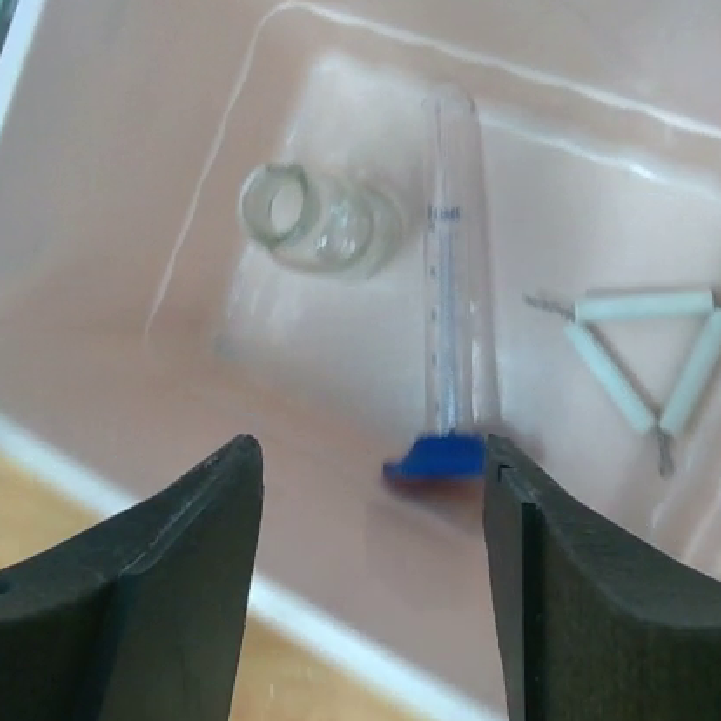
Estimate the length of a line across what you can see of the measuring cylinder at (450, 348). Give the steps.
Actual size ≈ 16.3 cm
Opposite edges: (435, 479), (478, 122)
Apparent size = √((478 - 435)² + (479 - 122)²) = 360 px
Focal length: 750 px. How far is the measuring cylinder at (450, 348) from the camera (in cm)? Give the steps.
Depth = focal length × actual size / apparent size = 750 × 16.3 / 360 = 34.0 cm
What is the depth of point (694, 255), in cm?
31.2
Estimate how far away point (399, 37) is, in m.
0.326
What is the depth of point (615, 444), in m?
0.323
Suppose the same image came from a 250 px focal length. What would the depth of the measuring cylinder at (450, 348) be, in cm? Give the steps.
Depth = focal length × actual size / apparent size = 250 × 16.3 / 360 = 11.3 cm
